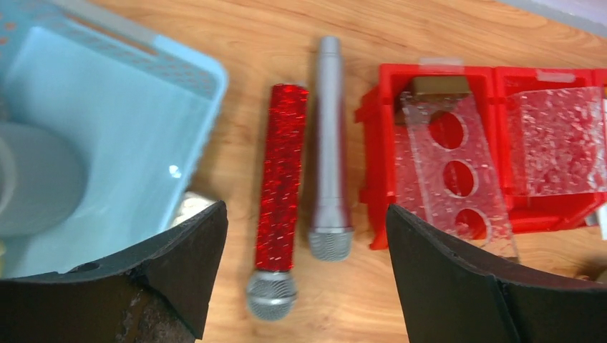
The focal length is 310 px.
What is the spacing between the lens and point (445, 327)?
0.283 feet

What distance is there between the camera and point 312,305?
338 mm

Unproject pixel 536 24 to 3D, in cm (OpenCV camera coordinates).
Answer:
(30.6, -20.2, 41.2)

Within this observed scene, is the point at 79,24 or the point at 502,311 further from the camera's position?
the point at 79,24

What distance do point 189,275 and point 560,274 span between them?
48.3cm

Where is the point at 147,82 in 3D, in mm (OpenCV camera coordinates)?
(-165, -94, 312)

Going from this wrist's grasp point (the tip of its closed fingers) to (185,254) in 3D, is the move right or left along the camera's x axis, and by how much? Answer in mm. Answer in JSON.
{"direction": "left", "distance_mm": 38}

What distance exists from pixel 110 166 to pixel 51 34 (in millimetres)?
140

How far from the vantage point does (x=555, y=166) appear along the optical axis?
0.29 meters

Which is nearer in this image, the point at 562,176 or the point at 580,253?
the point at 562,176

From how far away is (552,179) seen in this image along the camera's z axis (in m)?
0.29

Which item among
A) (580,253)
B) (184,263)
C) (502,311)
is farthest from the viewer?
(580,253)

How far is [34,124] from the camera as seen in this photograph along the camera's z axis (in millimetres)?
292

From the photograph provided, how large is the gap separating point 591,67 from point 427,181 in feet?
1.18

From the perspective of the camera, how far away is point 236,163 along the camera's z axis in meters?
0.33

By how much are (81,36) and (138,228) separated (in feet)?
0.61

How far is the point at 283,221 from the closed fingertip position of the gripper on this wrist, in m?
0.15

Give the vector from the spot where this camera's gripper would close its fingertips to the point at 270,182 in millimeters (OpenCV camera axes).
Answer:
(-35, -10, 150)

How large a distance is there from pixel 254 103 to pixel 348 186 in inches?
5.44

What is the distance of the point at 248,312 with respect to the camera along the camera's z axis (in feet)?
1.07

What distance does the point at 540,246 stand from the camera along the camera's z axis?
39.5 centimetres

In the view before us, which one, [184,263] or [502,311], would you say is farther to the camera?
[184,263]

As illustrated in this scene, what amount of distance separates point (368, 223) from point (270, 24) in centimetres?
24.8

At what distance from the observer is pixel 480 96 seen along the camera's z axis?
0.30 metres

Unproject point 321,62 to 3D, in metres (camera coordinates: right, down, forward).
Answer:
(0.013, -0.118, 0.326)

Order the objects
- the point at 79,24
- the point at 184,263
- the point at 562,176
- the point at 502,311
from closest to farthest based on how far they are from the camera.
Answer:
1. the point at 502,311
2. the point at 184,263
3. the point at 79,24
4. the point at 562,176

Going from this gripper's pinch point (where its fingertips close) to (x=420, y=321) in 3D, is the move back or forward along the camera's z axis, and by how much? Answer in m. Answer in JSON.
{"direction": "back", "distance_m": 0.045}
